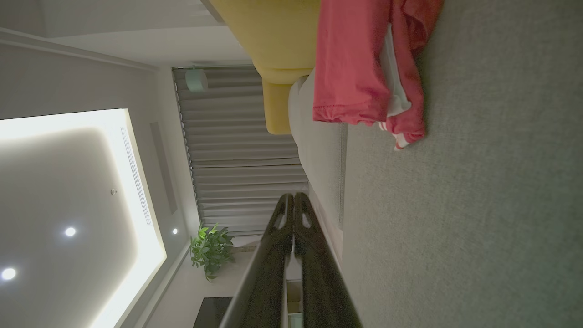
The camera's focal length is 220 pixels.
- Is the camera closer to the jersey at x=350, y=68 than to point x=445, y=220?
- No
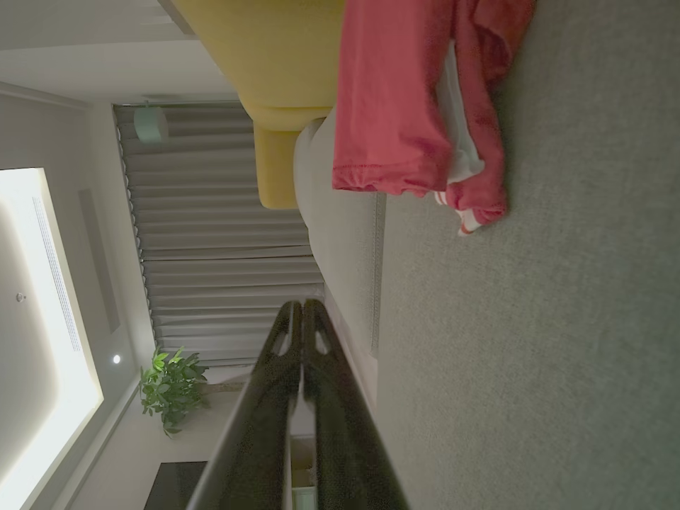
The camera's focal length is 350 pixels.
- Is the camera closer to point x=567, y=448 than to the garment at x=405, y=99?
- Yes
